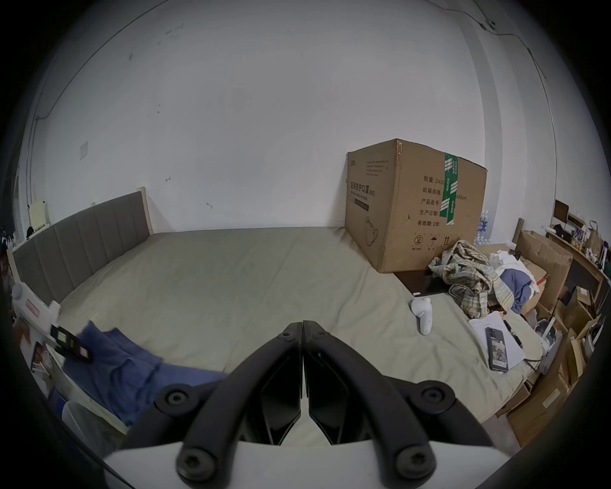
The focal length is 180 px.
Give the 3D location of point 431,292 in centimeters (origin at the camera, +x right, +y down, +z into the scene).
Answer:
(44.6, 16.8, 52.8)

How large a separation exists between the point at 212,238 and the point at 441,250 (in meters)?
1.195

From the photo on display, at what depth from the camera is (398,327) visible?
1.329ft

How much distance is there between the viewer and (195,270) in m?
0.651

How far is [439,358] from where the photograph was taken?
0.959 ft

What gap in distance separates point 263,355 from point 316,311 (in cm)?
43.2

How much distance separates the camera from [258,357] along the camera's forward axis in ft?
0.220

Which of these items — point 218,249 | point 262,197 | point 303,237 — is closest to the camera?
point 218,249

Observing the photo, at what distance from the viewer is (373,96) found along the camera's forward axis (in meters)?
0.856

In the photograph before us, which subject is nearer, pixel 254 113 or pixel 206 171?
pixel 254 113

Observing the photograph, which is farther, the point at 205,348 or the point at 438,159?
the point at 438,159

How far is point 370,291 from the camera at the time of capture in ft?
1.835

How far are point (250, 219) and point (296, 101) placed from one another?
2.688 ft

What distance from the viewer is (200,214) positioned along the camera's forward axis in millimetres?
1128

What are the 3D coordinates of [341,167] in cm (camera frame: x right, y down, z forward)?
(22.9, -49.1, 106.3)

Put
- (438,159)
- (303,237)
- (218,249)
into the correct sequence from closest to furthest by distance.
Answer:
(438,159)
(218,249)
(303,237)

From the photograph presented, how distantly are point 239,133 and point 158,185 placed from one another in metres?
0.730

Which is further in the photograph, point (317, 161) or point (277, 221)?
point (277, 221)

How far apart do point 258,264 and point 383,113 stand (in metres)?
1.179

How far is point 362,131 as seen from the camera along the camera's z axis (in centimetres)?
96.3

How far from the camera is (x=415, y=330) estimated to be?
1.271 feet

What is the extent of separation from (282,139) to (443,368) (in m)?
1.249

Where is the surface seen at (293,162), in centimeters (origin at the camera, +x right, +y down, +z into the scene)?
(-7.2, -50.5, 103.9)
